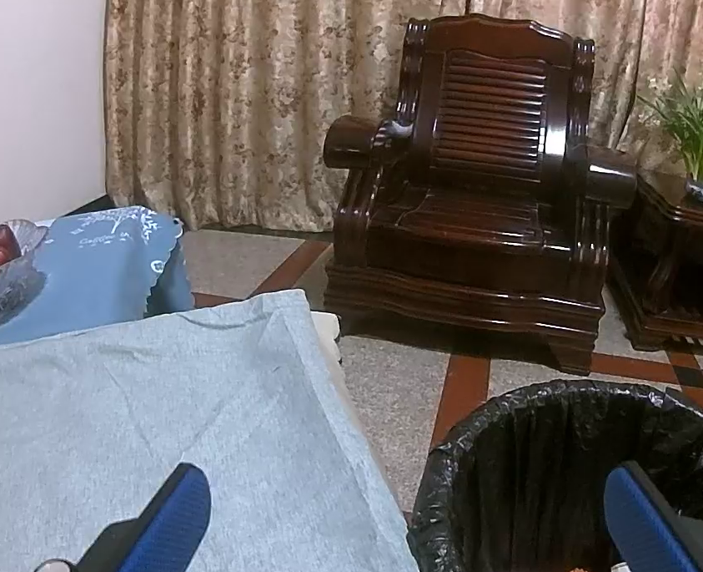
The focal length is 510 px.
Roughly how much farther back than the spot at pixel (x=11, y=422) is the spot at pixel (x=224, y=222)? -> 6.6 ft
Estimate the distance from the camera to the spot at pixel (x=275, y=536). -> 1.1 ft
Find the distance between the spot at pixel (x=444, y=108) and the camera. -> 5.8 ft
